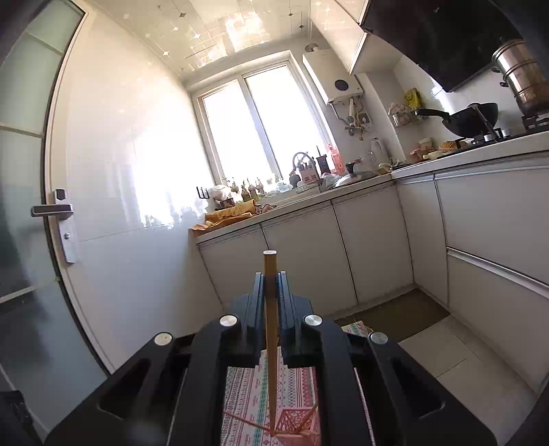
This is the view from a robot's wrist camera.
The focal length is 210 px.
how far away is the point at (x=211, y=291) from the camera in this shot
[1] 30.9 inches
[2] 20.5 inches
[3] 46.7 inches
[3]
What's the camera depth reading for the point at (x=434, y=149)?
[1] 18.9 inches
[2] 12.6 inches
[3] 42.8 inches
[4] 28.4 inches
[3]
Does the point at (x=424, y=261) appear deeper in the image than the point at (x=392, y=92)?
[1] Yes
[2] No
[2]
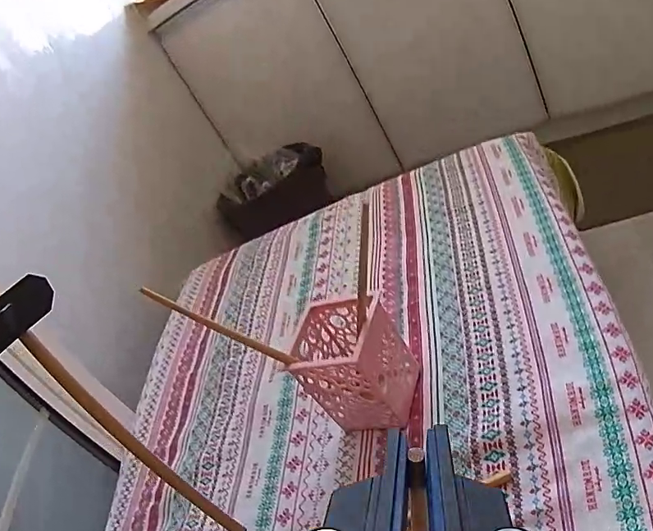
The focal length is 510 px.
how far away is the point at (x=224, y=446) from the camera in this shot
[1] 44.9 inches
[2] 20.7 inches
[2]
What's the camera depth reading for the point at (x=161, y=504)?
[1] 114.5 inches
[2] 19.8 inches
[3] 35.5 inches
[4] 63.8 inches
[2]
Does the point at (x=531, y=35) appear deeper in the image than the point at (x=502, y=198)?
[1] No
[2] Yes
[2]
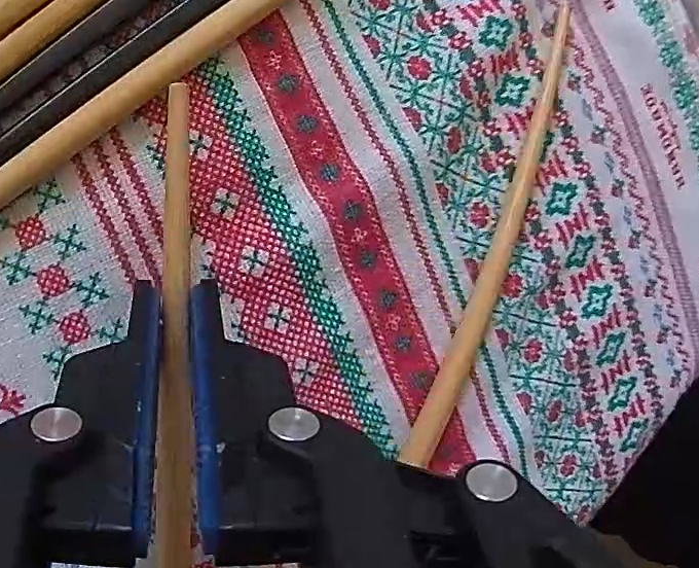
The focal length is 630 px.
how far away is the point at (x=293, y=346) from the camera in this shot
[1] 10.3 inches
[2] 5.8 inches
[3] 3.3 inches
[2]
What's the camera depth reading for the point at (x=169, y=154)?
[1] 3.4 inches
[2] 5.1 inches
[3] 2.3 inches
[2]
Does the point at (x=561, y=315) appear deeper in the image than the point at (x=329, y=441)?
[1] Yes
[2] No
[1]
